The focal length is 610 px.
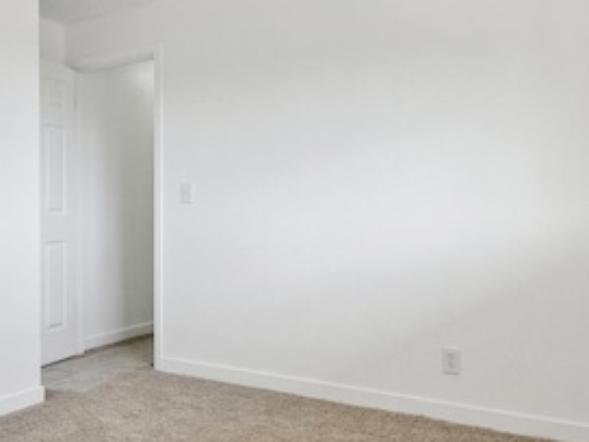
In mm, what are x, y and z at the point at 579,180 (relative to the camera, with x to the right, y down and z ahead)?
(1130, -163, 2822)

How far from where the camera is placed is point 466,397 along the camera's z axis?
9.87ft

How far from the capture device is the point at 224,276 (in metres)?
3.57

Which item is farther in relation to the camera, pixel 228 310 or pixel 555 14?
pixel 228 310

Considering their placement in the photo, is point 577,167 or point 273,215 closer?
point 577,167

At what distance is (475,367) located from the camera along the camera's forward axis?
2.99m

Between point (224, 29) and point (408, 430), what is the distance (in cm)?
235

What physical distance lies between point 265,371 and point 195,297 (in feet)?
1.97

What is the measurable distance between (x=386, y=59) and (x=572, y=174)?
982 mm

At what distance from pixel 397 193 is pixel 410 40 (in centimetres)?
74

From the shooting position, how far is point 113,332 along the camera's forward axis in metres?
4.50

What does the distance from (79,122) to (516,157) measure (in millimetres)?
2743

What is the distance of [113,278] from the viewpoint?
449cm

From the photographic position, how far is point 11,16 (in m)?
2.83

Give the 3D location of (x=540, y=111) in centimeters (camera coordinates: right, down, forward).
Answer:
(100, -46, 289)

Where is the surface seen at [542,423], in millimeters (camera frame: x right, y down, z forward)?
(1016, 867, 2871)

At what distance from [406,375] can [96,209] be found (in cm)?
243

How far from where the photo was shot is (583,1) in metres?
2.84

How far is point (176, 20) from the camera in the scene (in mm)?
3699

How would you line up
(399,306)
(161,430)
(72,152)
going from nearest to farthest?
1. (161,430)
2. (399,306)
3. (72,152)

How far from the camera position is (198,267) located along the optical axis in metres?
3.64

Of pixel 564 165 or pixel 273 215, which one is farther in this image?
pixel 273 215

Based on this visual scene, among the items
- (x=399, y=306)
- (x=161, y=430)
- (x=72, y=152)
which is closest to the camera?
(x=161, y=430)
